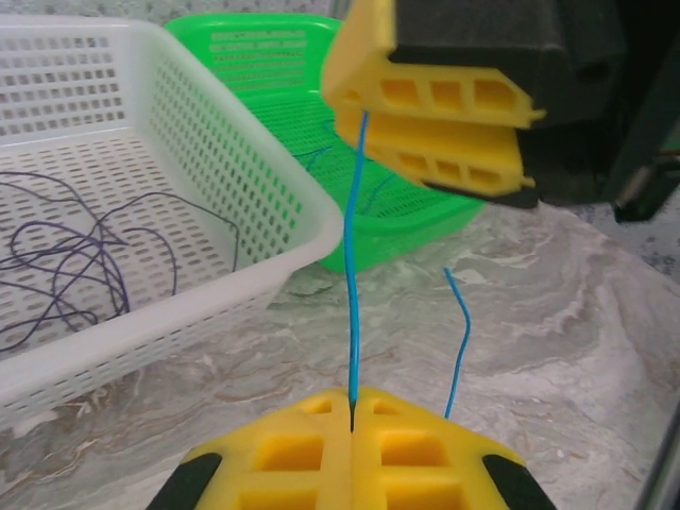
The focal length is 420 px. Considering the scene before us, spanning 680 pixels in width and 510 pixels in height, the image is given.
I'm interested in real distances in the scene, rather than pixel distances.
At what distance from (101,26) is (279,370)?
36.0 centimetres

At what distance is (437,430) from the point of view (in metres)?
0.071

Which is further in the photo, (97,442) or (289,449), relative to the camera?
(97,442)

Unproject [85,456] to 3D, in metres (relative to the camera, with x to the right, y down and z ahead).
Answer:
(-0.151, 0.116, 0.239)

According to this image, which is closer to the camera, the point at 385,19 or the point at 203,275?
the point at 385,19

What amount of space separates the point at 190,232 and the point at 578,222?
18.19 inches

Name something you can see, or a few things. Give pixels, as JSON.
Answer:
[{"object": "thin blue cable", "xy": [350, 266]}]

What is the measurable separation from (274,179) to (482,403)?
0.763 feet

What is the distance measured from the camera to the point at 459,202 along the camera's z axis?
0.326 metres

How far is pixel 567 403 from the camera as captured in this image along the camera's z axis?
0.337 meters

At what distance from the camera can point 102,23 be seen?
387 millimetres

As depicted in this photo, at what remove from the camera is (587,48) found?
0.272 feet

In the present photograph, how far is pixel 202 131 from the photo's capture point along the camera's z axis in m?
0.367

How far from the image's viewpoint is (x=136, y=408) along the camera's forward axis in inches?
10.35

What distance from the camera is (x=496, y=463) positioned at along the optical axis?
6.1 cm

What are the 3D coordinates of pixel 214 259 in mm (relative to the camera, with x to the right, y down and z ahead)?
(-110, 3, 349)

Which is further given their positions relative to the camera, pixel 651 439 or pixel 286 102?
pixel 286 102
